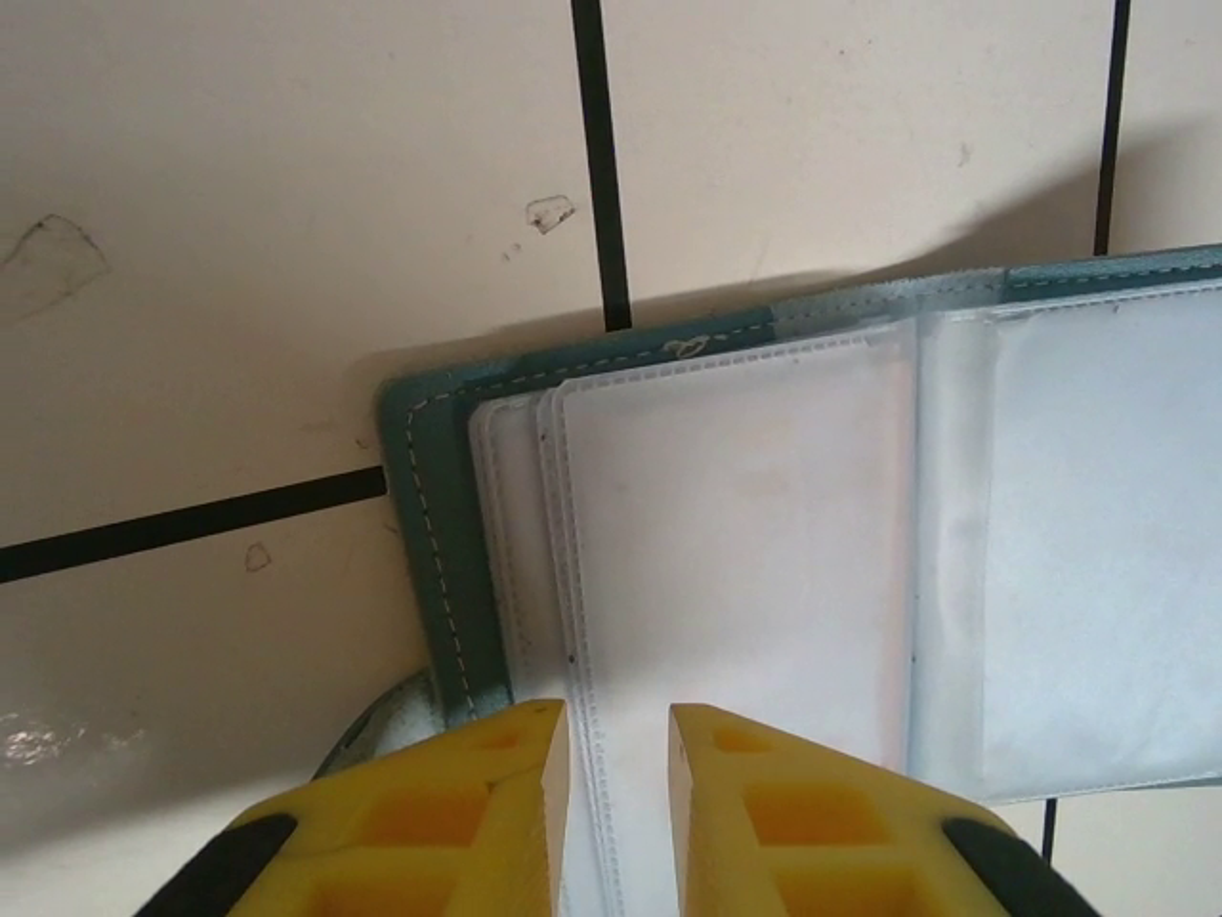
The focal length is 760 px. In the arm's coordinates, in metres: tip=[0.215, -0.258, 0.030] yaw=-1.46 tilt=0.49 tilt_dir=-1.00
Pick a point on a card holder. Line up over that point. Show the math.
Card holder: pixel (764, 537)
Spot straight below the gripper: (574, 684)
Gap right in the image ~ 0.030 m
Gap up in the image ~ 0.018 m
Image right, in the arm's axes = (cos(yaw), sin(yaw)) = (cos(-1.46), sin(-1.46)) = (0.111, -0.994)
Image up, in the arm's axes = (-sin(yaw), cos(yaw)) = (0.994, 0.111)
Move = gap right * image right + gap up * image up = 0.030 * (0.111, -0.994) + 0.018 * (0.994, 0.111) = (0.021, -0.028) m
Target = tip + move = (0.215, -0.258) + (0.021, -0.028) = (0.236, -0.286) m
Length of the move = sqrt(0.021**2 + (-0.028)**2) = 0.035 m
Lined up to begin with (within 0.02 m)? 0.035 >= 0.02, so no
